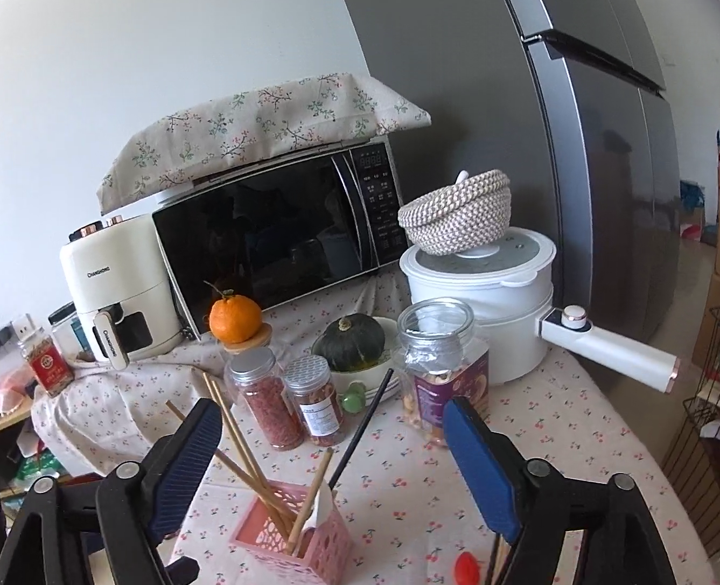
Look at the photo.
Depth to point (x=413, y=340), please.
That's 34.2 centimetres.
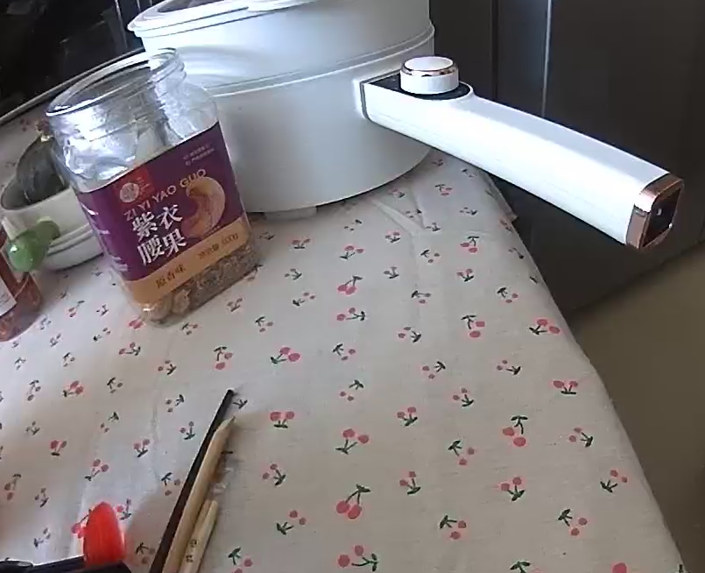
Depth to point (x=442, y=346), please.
That's 29.8 centimetres.
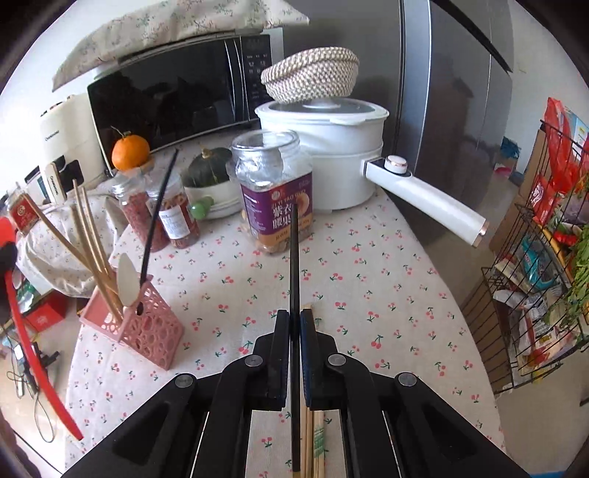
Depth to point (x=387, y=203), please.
That's 41.8 centimetres.
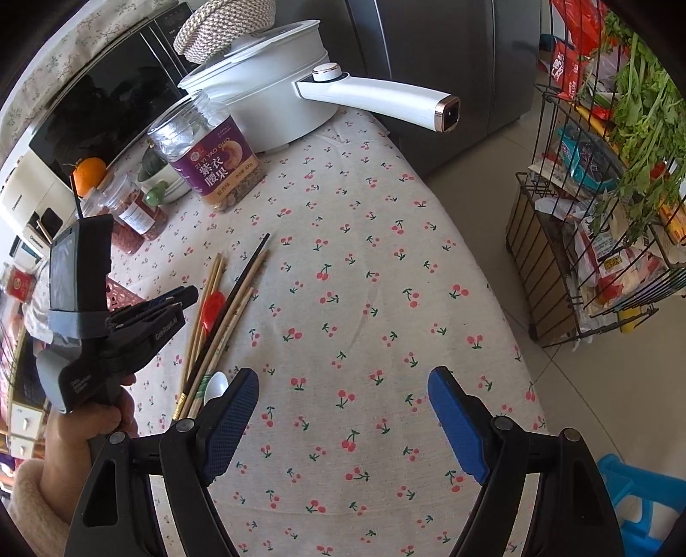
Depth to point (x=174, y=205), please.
That's 37.9 centimetres.
